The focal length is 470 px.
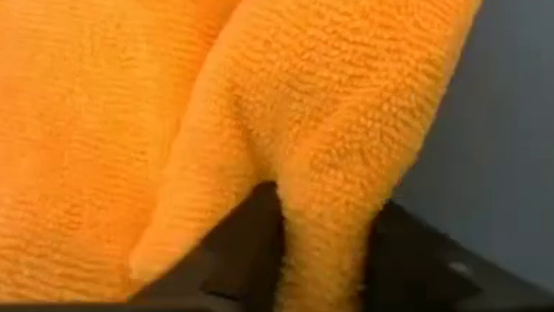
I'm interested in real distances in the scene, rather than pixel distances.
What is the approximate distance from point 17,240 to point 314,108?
71mm

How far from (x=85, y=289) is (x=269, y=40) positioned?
67 millimetres

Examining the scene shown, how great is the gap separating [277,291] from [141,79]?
0.059m

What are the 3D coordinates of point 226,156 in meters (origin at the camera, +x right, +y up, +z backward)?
(-0.010, 0.000, -0.097)

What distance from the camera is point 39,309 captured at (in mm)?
36

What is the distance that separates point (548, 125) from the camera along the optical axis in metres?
0.104

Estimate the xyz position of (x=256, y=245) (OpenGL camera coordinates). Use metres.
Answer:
(-0.003, -0.014, -0.076)

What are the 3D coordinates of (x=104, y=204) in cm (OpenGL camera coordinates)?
(-4.0, -1.1, -10.7)

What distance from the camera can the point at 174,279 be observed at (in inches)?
2.56

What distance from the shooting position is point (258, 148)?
0.096 meters

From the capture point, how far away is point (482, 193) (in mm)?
104

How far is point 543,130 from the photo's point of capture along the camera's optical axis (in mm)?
104

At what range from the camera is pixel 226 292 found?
61 millimetres

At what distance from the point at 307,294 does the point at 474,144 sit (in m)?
0.051

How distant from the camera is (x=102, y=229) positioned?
0.106m

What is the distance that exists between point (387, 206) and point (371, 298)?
0.018 metres

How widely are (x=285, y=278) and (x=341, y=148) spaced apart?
2.6cm

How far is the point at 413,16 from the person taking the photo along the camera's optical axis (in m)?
0.087
